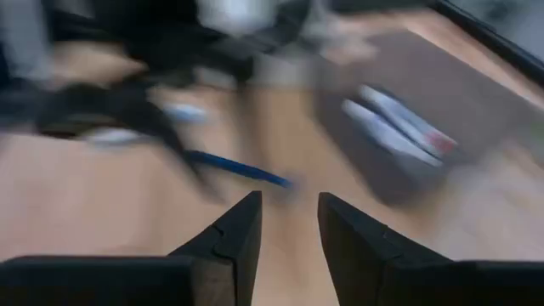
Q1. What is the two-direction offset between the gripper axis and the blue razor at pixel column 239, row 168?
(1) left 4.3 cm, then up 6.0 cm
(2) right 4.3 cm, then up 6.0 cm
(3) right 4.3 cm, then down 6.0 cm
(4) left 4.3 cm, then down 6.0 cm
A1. 4

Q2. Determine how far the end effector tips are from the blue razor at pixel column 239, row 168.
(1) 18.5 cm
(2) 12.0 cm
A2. 1

